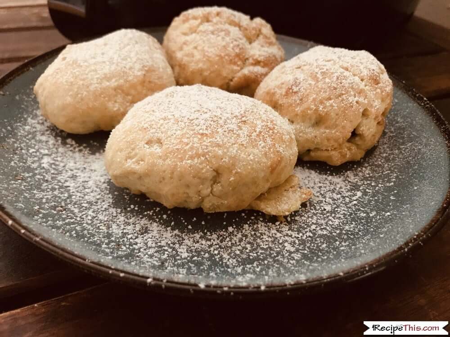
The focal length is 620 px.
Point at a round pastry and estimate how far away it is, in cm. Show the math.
Pixel: (204, 151)
Endpoints: (108, 140), (295, 160)
Size in pixels = √((295 − 108)² + (160 − 140)²) = 188 px
Real size ≈ 8.0 cm
Depth = focal length × real size / size in pixels = 620 × 8.0 / 188 = 26.4 cm
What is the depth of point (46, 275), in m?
0.24
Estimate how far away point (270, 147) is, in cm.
26.6
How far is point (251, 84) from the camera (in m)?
0.34
